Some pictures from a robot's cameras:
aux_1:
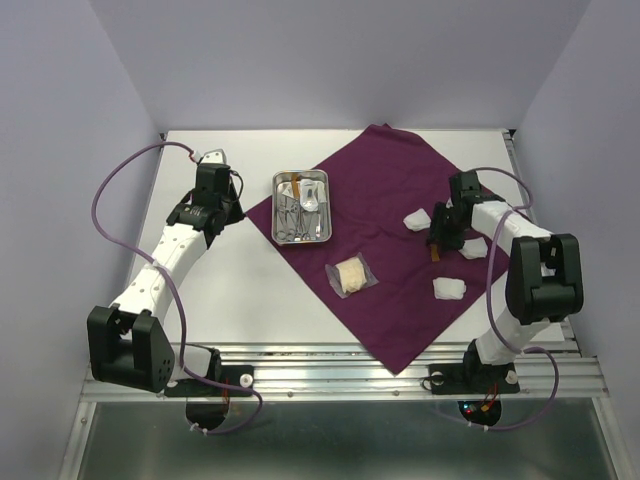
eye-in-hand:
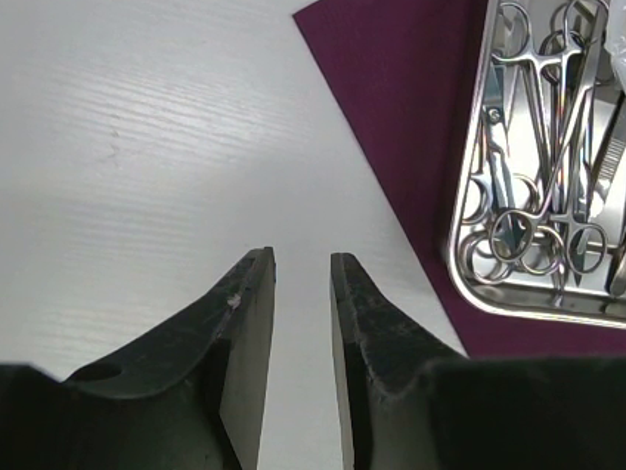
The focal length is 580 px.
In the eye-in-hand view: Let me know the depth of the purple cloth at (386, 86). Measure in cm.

roughly 29.7cm

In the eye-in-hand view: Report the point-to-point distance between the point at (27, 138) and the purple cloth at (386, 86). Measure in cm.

roughly 18.2cm

